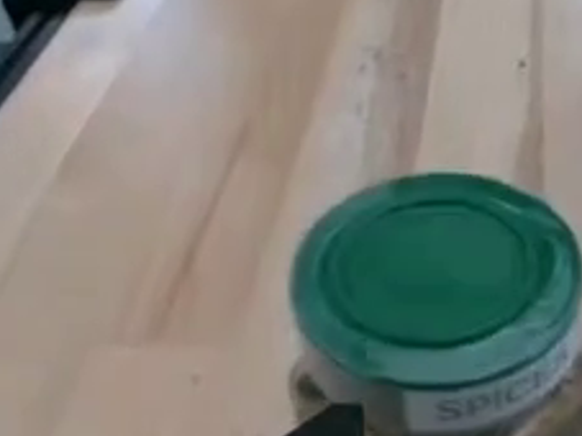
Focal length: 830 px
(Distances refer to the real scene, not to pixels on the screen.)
Distance of point x=357, y=383 relative to point x=403, y=327? Roughly 0.010 metres
Distance of the jar at x=444, y=411 relative to point x=293, y=229? Roughly 0.186 metres
Distance of point x=52, y=124 relative to point x=462, y=321? Roughly 0.287 metres
Distance of point x=519, y=342 relative to point x=408, y=429? Roughly 0.021 metres
The jar at x=444, y=411 — depth? Roughly 0.113 metres
Could you check which is nearer to the camera, point x=408, y=429 or point x=52, y=124? Point x=408, y=429
Which is at less depth: point x=403, y=327 or point x=293, y=229? Point x=403, y=327
